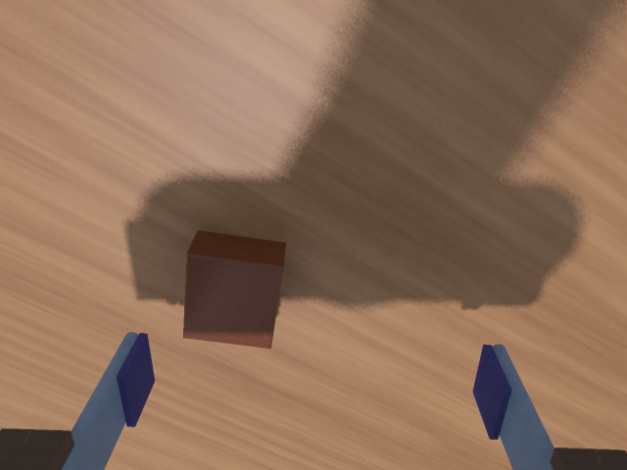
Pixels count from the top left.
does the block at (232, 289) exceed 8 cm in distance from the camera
Yes
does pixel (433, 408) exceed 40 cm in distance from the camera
No
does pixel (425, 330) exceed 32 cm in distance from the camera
No
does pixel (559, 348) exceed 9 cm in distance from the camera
Yes
